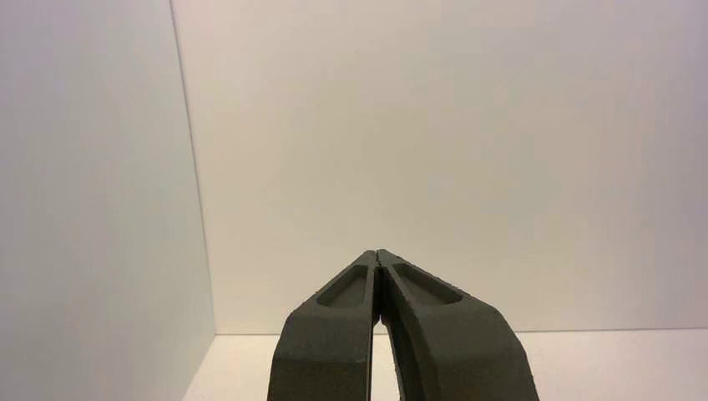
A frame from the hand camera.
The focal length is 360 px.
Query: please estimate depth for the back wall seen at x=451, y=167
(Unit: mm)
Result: 577
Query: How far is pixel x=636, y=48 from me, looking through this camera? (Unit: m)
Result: 0.516
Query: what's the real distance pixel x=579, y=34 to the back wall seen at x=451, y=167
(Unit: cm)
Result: 25.9
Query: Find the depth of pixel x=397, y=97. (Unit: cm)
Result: 55.0
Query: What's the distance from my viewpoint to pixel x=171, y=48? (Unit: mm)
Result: 528
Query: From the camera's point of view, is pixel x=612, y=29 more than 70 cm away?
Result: No
